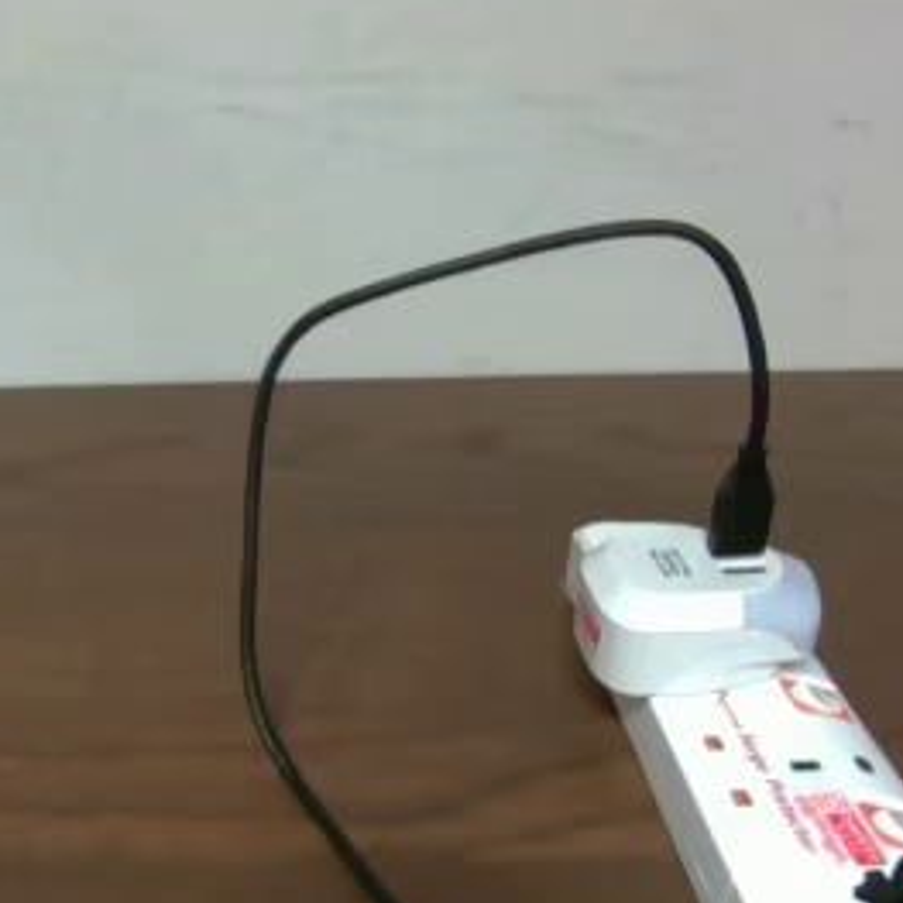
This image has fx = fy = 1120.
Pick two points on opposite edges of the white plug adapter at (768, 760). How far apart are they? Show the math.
Physical size ≈ 6.4 cm
Opposite edges: (662, 809), (855, 721)
Size in pixels = √((855 − 662)² + (809 − 721)²) = 212 px
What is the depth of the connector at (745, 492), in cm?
34.5
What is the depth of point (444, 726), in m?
0.363
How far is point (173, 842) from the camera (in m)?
0.324
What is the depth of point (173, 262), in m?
0.581
